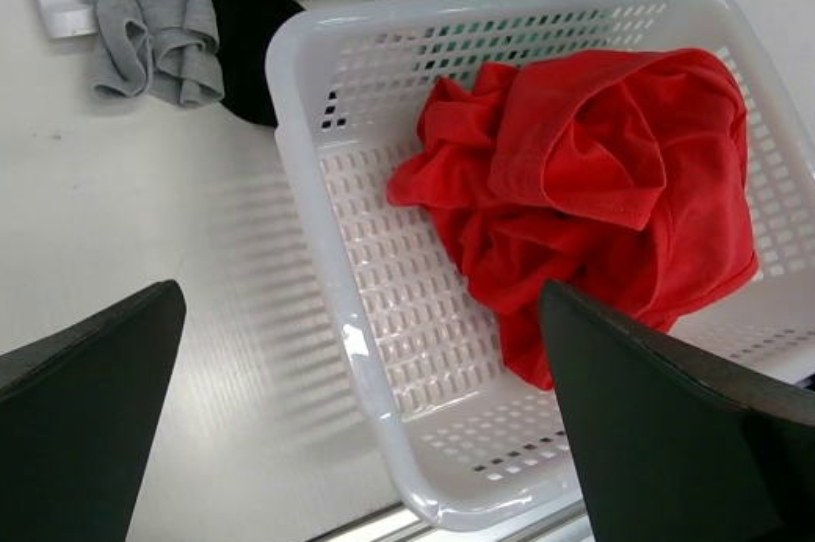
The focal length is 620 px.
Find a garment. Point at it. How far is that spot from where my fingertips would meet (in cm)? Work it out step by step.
Where the fingertips would meet: at (358, 292), depth: about 14.9 cm
Garment: at (586, 171), depth: about 32.6 cm
Ahead = object depth - fingertip depth = 32.6 - 14.9 = 17.7 cm
Right of the fingertips: about 11.9 cm
Down from the fingertips: about -4.4 cm
Total distance = sqrt(ahead^2 + right^2 + down^2) = sqrt(17.7^2 + 11.9^2 + (-4.4)^2) = 21.8 cm
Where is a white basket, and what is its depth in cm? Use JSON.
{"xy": [472, 439], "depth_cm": 34.3}
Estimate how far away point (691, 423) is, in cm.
8.0
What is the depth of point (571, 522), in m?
0.389
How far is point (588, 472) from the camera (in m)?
0.119
